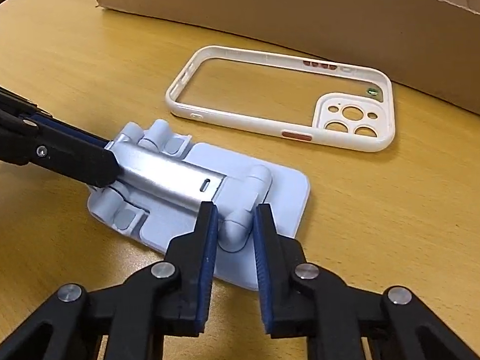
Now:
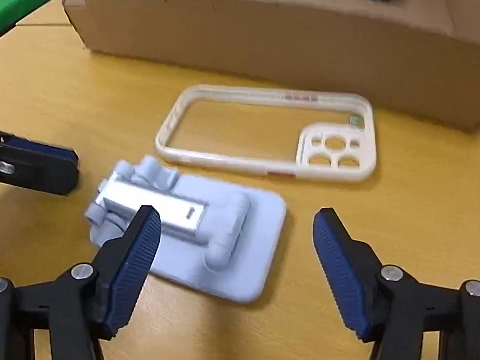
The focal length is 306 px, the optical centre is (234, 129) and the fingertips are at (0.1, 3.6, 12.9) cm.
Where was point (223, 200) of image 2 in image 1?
[243, 173]
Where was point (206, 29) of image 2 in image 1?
out of view
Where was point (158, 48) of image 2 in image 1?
[175, 7]
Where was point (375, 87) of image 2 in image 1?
[395, 66]
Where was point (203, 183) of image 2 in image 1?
[220, 152]
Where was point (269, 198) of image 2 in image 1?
[291, 175]
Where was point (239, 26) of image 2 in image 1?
out of view
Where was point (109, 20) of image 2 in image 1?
out of view
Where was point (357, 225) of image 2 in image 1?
[373, 197]
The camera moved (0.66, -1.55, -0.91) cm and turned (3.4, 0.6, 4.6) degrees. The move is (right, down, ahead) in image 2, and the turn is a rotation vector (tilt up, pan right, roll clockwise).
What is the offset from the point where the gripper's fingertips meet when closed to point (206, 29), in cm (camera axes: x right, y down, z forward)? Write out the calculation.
Match in image 1: out of view, so can't triangulate
Depth ~ 23.7 cm
Right of the camera ~ -2.3 cm
Down from the camera ~ -8.0 cm
Offset = (right, down, depth) - fingertips = (-2.3, -8.0, 23.7) - (0.1, 3.6, 12.9) = (-2.4, -11.6, 10.8) cm
Is that point where the fingertips would close? no
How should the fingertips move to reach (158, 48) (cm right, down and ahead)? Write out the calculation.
Match in image 1: (175, 7)
Lens distortion: too large to triangulate
Depth ~ 28.4 cm
Right of the camera ~ -7.5 cm
Down from the camera ~ -7.8 cm
Offset = (right, down, depth) - fingertips = (-7.5, -7.8, 28.4) - (0.1, 3.6, 12.9) = (-7.6, -11.4, 15.5) cm
Is that point where the fingertips would close? no
